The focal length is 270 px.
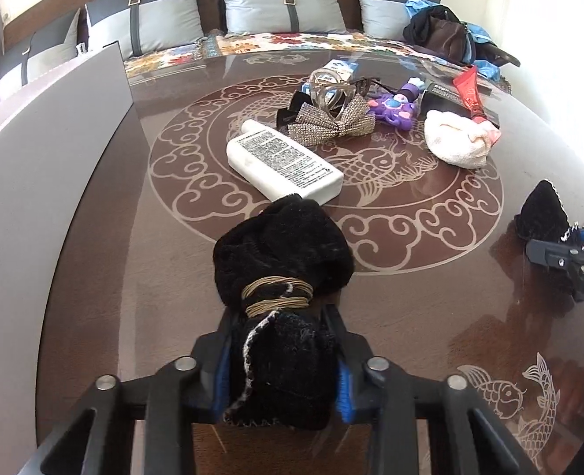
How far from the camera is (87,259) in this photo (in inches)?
5.67

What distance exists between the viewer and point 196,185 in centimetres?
18.8

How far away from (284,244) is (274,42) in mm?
989

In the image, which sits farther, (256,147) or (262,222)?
(256,147)

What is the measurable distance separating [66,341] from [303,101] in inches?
9.84

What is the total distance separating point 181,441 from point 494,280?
0.623ft

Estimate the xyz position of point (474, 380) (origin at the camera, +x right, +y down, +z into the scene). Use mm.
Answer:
(98, 74, 105)

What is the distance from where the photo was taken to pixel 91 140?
7.71 inches

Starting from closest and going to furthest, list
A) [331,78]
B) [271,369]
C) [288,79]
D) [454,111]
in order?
1. [271,369]
2. [331,78]
3. [454,111]
4. [288,79]

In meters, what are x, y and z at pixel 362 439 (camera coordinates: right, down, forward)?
(0.032, 0.088, 0.092)

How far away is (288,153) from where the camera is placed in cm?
18.6

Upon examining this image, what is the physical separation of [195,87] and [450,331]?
39.8 cm

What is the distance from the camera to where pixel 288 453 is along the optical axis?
88 millimetres

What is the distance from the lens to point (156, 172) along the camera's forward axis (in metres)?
0.199

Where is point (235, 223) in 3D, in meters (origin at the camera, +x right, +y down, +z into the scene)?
(-0.035, -0.008, 0.166)

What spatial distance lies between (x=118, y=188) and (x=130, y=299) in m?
0.107

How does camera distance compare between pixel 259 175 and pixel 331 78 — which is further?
pixel 331 78

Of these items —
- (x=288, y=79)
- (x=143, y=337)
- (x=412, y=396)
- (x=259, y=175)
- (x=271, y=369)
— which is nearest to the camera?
(x=412, y=396)

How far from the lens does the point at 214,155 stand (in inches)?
8.34

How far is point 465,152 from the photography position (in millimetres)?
185

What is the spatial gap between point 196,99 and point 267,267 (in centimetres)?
28.2

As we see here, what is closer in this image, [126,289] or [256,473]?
[256,473]

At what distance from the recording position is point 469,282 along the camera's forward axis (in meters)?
0.143
